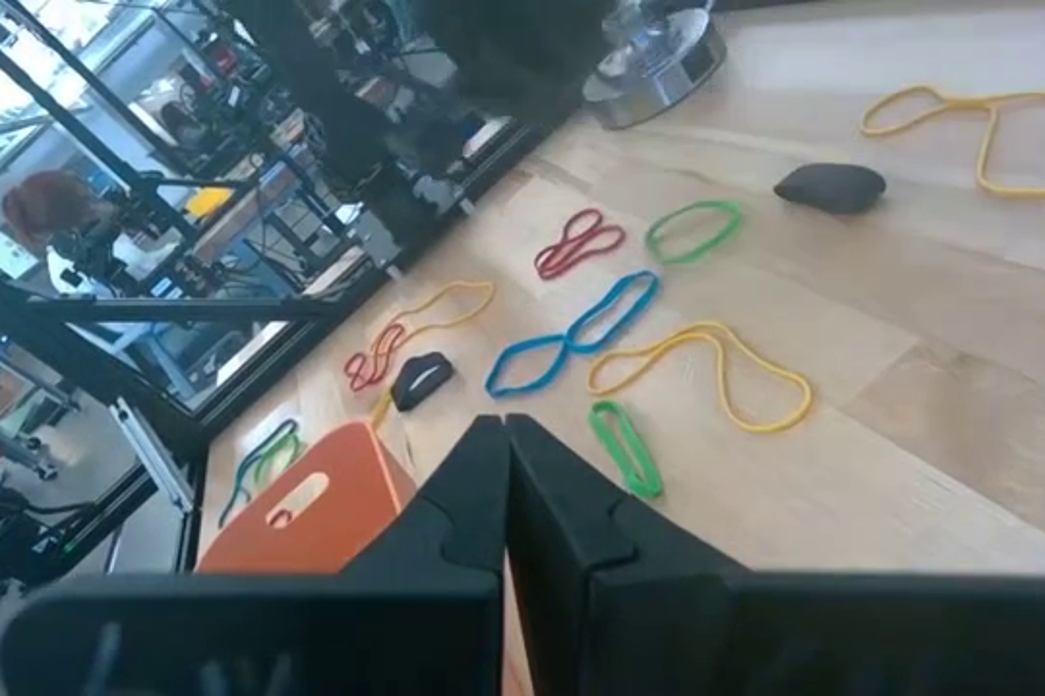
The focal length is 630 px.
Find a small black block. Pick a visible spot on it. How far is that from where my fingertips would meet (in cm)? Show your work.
Where the fingertips would meet: at (505, 453), depth: about 10.9 cm
Small black block: at (840, 190), depth: about 34.1 cm
Ahead = object depth - fingertip depth = 34.1 - 10.9 = 23.2 cm
Right of the fingertips: about 20.7 cm
Down from the fingertips: about -10.4 cm
Total distance = sqrt(ahead^2 + right^2 + down^2) = sqrt(23.2^2 + 20.7^2 + (-10.4)^2) = 32.8 cm
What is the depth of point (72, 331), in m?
0.642
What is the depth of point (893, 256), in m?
0.309
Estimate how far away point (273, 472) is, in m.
0.580
